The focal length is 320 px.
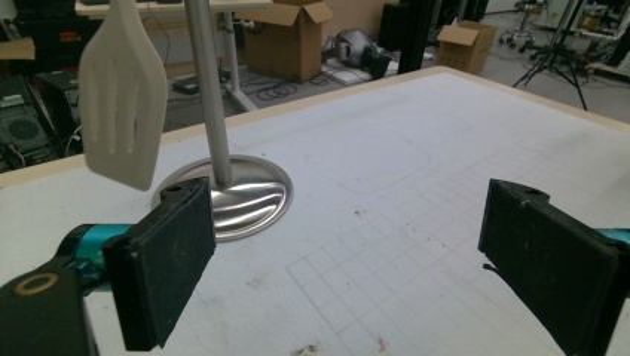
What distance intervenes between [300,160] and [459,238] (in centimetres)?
20.6

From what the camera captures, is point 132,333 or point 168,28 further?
point 168,28

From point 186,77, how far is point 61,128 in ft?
3.708

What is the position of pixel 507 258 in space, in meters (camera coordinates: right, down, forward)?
(0.050, 0.021, 0.083)

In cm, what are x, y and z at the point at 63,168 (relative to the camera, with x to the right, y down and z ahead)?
(-32.2, -1.2, 40.9)

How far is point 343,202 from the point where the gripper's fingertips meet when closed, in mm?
240

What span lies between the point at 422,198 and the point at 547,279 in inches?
11.88

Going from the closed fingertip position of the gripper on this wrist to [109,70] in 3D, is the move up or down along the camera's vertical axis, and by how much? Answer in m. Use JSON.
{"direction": "up", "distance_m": 0.061}

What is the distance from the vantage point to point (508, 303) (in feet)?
0.846

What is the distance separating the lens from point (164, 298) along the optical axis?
2.64 inches

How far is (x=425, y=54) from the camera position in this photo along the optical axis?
308.9cm

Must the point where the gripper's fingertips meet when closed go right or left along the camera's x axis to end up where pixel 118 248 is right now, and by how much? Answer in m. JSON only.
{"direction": "left", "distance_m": 0.046}

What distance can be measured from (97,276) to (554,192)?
17.94 inches

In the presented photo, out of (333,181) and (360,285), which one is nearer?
(360,285)

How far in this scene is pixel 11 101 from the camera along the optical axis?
3.861 ft

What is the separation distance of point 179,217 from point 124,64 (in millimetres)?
119

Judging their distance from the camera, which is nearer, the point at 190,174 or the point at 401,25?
the point at 190,174

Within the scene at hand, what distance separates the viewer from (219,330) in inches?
9.16

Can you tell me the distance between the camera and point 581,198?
0.373m

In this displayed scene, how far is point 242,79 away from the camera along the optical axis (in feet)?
8.037

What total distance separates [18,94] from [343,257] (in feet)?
5.066

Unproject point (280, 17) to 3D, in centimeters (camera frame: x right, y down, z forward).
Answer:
(-23.3, -106.9, 213.0)

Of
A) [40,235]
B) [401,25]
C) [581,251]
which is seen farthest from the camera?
[401,25]

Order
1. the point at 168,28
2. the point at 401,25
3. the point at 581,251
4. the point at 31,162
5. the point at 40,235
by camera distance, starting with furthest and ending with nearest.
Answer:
the point at 401,25 > the point at 168,28 > the point at 31,162 > the point at 40,235 > the point at 581,251

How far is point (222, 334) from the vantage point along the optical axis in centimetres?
23.0

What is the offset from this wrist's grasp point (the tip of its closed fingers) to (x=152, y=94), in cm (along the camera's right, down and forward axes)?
(-8.9, -4.8, 4.3)

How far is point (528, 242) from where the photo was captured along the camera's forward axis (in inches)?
2.99
